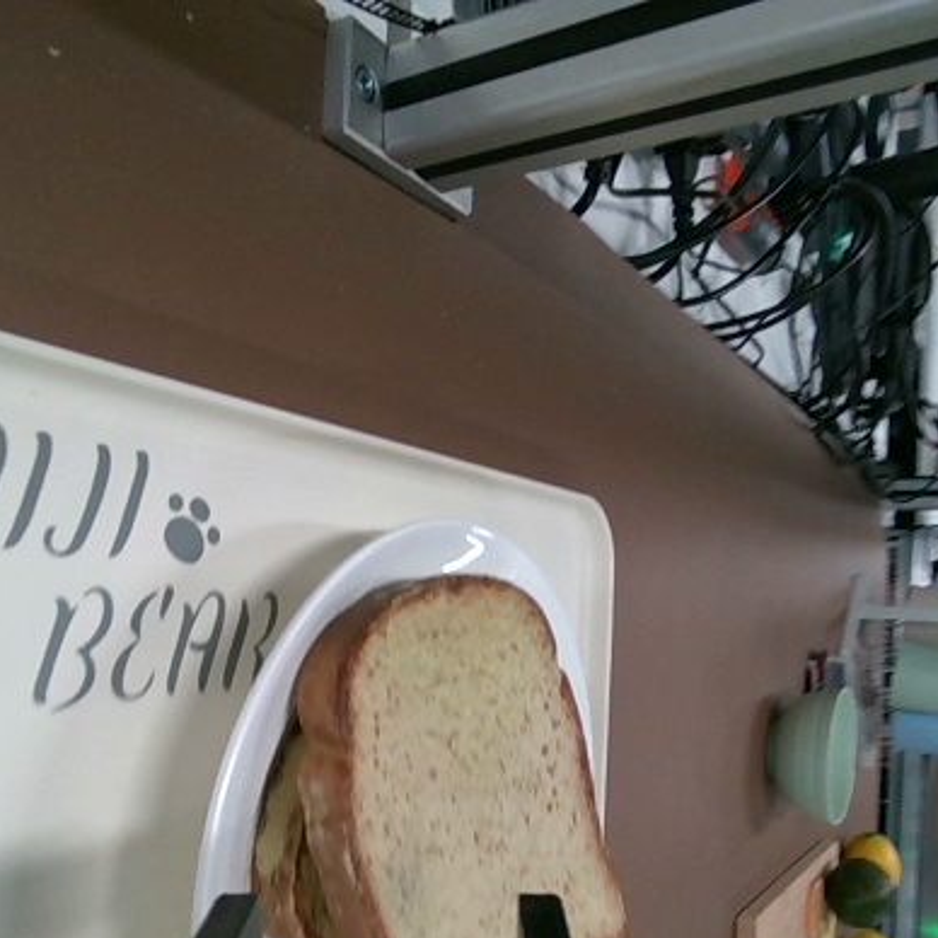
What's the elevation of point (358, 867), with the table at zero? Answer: about 5cm
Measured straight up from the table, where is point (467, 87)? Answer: about 4cm
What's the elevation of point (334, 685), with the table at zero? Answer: about 4cm
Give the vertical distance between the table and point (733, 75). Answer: about 12cm
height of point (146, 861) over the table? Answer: about 0cm
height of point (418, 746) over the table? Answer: about 5cm
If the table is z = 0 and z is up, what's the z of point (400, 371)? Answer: about 0cm
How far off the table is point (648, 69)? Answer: about 10cm
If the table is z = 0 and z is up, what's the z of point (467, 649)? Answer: about 5cm
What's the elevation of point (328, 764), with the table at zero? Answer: about 4cm
